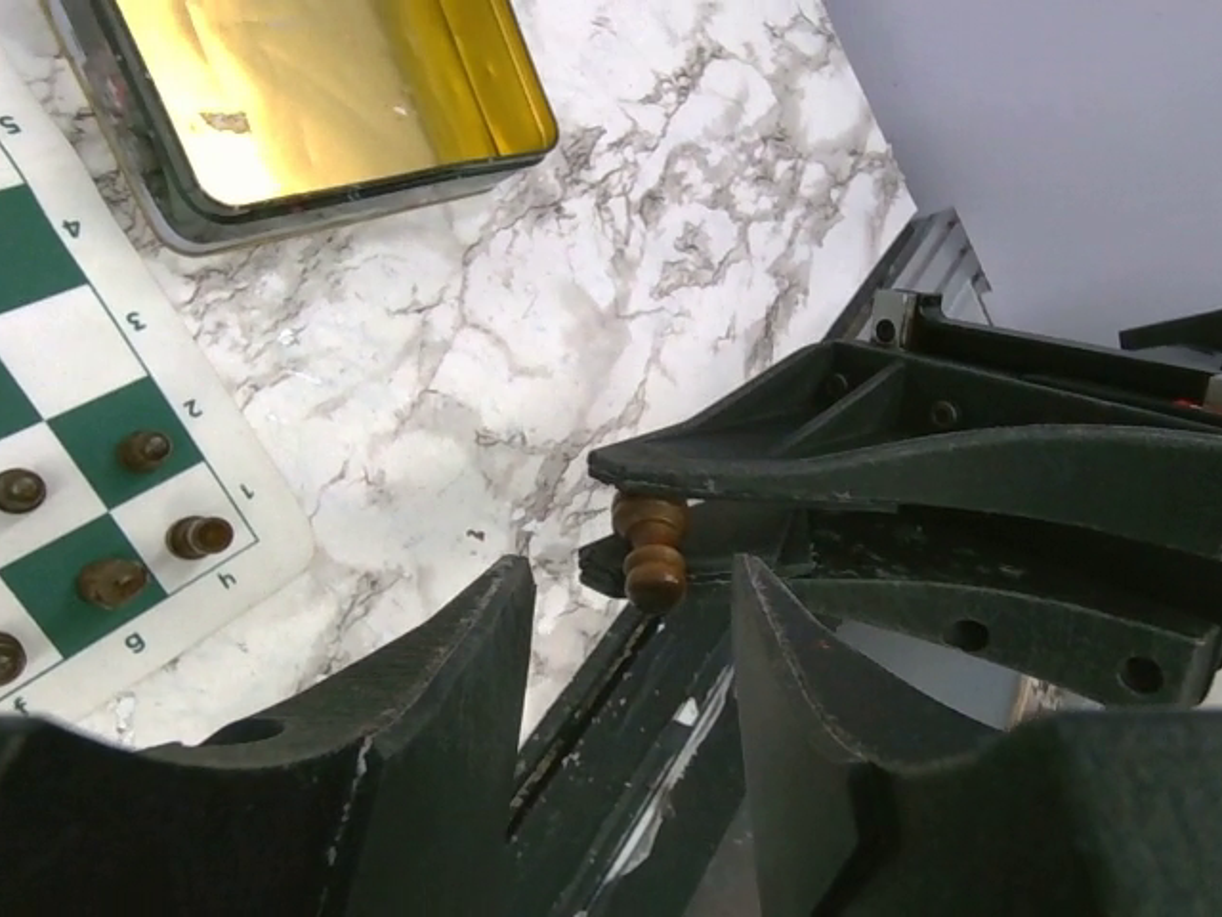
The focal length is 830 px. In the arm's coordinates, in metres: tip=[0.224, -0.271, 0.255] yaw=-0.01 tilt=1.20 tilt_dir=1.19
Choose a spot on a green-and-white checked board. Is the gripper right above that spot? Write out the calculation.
Green-and-white checked board: pixel (29, 358)
Where the gripper would land: (229, 601)
Offset right in the image ≈ -0.073 m
Offset up in the image ≈ 0.081 m
Image right, in the arm's axes = (cos(yaw), sin(yaw)) = (cos(-0.01), sin(-0.01)) = (1.000, -0.010)
Image up, in the arm's axes = (-sin(yaw), cos(yaw)) = (0.010, 1.000)
Move = offset right × image right + offset up × image up = -0.073 × (1.000, -0.010) + 0.081 × (0.010, 1.000) = (-0.072, 0.082) m
New position = tip + move = (0.224, -0.271) + (-0.072, 0.082) = (0.152, -0.189) m
Length of the move = √((-0.072)² + 0.082²) = 0.109 m
Lined up (within 0.02 m)? 0.109 ≥ 0.02, so no
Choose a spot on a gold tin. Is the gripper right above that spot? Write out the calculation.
Gold tin: pixel (300, 113)
Where the gripper would land: (229, 601)
Offset right in the image ≈ 0.006 m
Offset up in the image ≈ 0.207 m
Image right, in the arm's axes = (cos(yaw), sin(yaw)) = (cos(-0.01), sin(-0.01)) = (1.000, -0.010)
Image up, in the arm's axes = (-sin(yaw), cos(yaw)) = (0.010, 1.000)
Move = offset right × image right + offset up × image up = 0.006 × (1.000, -0.010) + 0.207 × (0.010, 1.000) = (0.008, 0.207) m
New position = tip + move = (0.224, -0.271) + (0.008, 0.207) = (0.232, -0.064) m
Length of the move = √(0.008² + 0.207²) = 0.207 m
Lined up (within 0.02 m)? 0.207 ≥ 0.02, so no
